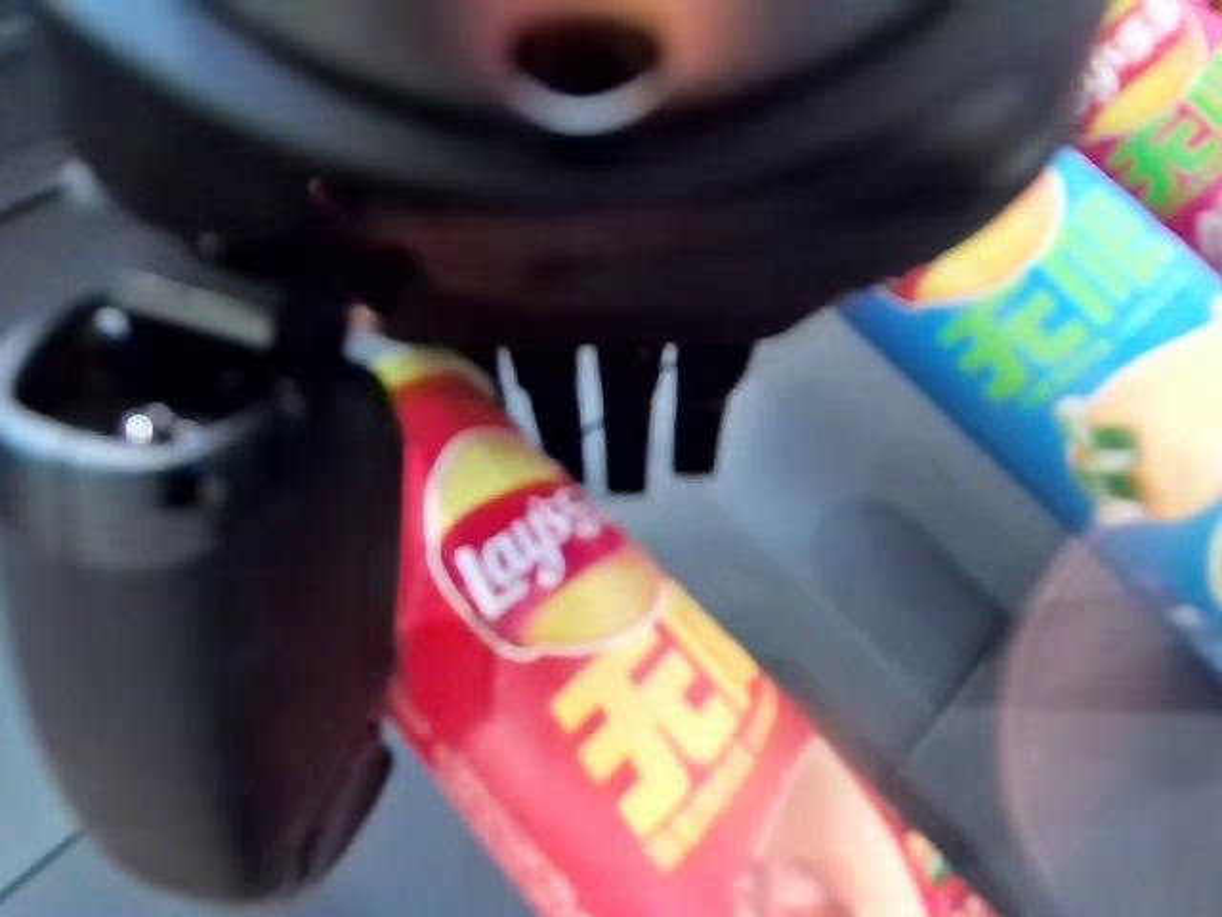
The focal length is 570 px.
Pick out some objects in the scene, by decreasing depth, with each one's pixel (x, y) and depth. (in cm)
1. red chip can: [1152, 121], 17.4 cm
2. blue chip can: [1074, 339], 12.7 cm
3. red chip can: [615, 751], 8.4 cm

